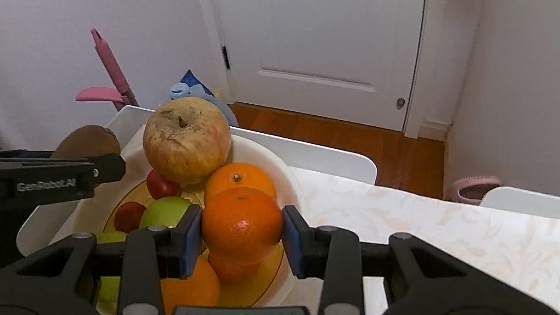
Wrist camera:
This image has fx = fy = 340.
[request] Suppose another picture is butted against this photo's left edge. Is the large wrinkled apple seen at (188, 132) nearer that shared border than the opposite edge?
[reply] Yes
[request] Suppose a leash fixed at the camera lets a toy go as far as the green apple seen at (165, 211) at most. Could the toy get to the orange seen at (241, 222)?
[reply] Yes
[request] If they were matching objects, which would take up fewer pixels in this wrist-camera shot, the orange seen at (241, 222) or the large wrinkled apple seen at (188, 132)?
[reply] The large wrinkled apple
